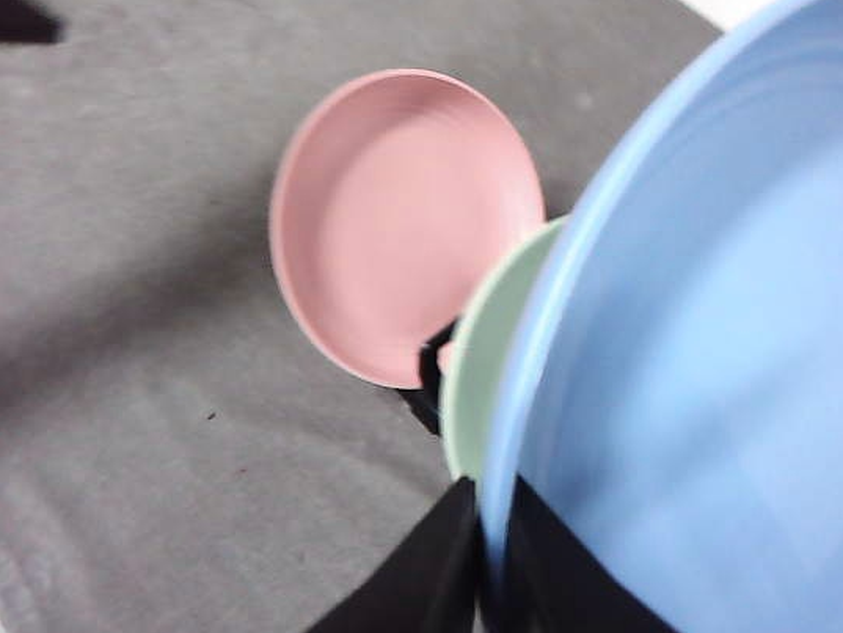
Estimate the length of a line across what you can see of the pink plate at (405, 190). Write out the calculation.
Real size: about 18.7 cm
Edges: (304, 330), (481, 94)
Apparent size = sqrt((481 - 304)^2 + (330 - 94)^2) = 295 px
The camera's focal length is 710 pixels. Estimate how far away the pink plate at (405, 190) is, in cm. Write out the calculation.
Distance = focal length * real size / apparent size = 710 * 18.7 / 295 = 45.0 cm
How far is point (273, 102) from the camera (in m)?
0.616
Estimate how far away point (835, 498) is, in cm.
17.0
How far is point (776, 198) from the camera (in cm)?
14.7
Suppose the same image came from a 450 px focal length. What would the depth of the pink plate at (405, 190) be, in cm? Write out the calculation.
Distance = focal length * real size / apparent size = 450 * 18.7 / 295 = 28.5 cm
